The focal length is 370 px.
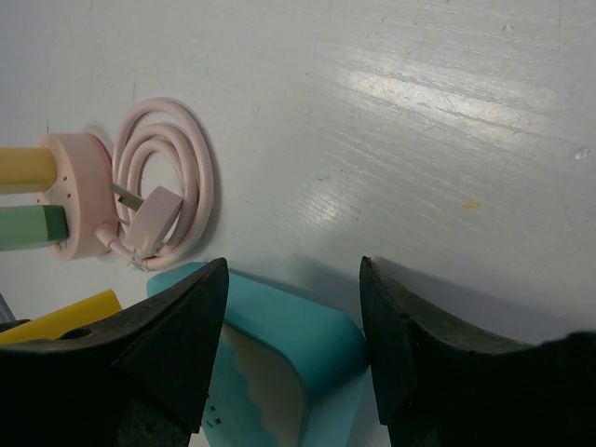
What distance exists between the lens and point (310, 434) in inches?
4.80

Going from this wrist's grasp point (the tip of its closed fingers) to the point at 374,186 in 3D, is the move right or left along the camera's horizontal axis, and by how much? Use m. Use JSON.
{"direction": "right", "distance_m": 0.032}

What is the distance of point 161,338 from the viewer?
0.08m

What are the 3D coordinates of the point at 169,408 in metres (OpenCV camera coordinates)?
(-0.032, 0.044, 0.086)

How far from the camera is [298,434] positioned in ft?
0.40

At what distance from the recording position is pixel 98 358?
2.28 inches

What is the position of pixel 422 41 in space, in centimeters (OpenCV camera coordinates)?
(4.0, -6.1, 12.3)

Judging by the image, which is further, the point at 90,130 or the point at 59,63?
the point at 59,63

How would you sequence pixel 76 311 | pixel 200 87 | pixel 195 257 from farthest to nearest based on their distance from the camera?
pixel 195 257 > pixel 200 87 > pixel 76 311

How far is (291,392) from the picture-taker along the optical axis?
0.389 feet

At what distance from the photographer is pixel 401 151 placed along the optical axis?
5.25 inches

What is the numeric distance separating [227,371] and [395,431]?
0.258 feet

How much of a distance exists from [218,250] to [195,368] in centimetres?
10.7

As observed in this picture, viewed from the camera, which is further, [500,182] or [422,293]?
[422,293]

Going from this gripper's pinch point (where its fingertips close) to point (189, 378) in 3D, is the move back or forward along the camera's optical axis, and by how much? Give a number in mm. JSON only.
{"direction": "back", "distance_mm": 49}

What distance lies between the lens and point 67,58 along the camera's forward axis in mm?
296

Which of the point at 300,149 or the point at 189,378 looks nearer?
the point at 189,378

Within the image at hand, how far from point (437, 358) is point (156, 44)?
0.23 metres

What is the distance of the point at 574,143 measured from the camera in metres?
0.10

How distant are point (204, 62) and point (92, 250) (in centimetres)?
17.3

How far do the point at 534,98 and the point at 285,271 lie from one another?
12.1cm

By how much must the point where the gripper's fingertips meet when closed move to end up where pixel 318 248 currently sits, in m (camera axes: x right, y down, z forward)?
(0.011, -0.007, 0.014)

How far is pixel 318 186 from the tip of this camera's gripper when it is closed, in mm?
37

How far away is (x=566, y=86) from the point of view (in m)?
0.10

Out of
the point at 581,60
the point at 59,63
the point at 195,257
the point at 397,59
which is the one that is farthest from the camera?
the point at 59,63

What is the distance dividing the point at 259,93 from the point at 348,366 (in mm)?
125

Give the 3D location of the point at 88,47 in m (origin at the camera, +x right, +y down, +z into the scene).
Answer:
(-0.164, -0.131, 0.272)
